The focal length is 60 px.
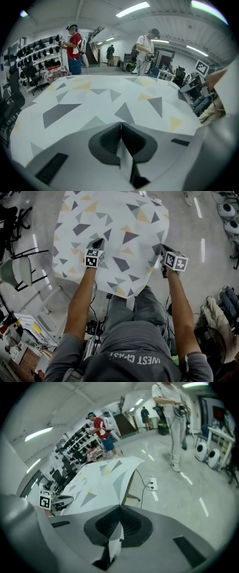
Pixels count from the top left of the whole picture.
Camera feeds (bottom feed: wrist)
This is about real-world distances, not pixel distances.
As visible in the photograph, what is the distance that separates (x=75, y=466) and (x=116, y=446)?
3.833 m

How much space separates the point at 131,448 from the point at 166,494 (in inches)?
83.27

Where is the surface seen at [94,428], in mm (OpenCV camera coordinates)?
(-654, -1313, 1115)

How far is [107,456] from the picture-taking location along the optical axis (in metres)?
2.562

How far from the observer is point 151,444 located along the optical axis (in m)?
1.806

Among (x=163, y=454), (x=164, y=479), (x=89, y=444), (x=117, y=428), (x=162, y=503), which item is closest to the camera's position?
(x=162, y=503)

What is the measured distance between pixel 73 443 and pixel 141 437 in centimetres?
386.1

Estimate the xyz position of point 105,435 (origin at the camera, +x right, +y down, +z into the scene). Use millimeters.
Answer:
(-395, -1206, 1313)

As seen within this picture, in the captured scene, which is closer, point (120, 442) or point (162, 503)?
point (162, 503)

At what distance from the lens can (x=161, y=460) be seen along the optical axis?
1.142 metres

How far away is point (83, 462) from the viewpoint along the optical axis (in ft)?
8.944

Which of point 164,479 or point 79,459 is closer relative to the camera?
point 164,479

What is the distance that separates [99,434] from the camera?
129.1 centimetres

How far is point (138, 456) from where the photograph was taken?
1577 millimetres

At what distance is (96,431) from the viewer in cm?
118.8

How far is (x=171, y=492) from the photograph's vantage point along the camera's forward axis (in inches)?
25.53

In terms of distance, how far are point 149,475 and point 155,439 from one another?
2299 mm
